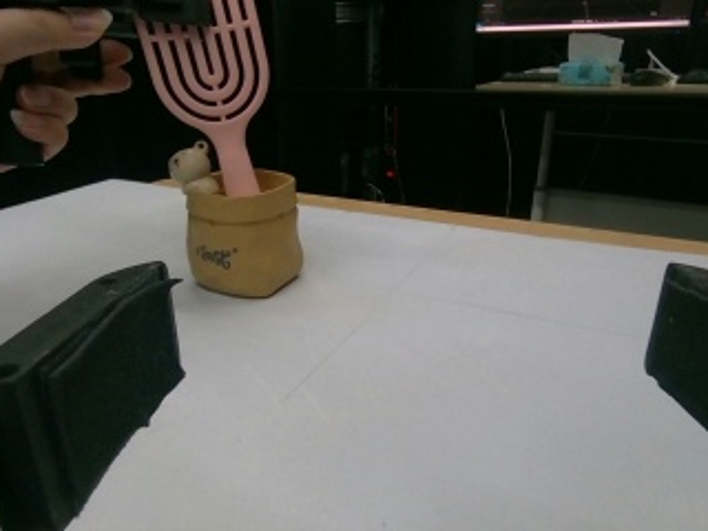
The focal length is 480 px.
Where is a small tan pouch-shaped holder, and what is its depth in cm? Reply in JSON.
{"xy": [242, 240], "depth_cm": 32.3}
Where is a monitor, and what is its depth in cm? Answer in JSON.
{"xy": [580, 21], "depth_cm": 142.1}
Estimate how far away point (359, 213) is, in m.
0.519
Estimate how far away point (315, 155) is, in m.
1.642
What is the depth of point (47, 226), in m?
0.503
